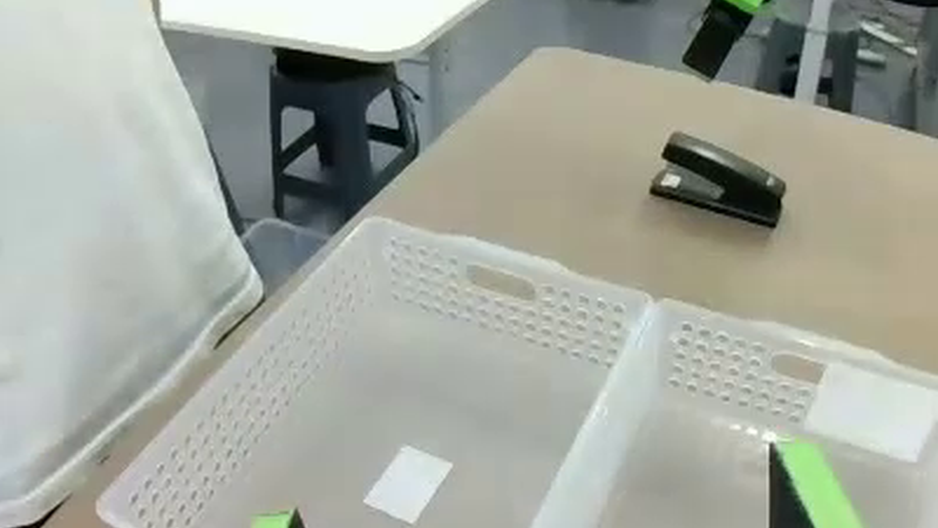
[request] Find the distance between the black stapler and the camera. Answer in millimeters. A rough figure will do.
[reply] 727
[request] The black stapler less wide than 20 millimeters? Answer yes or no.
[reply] no
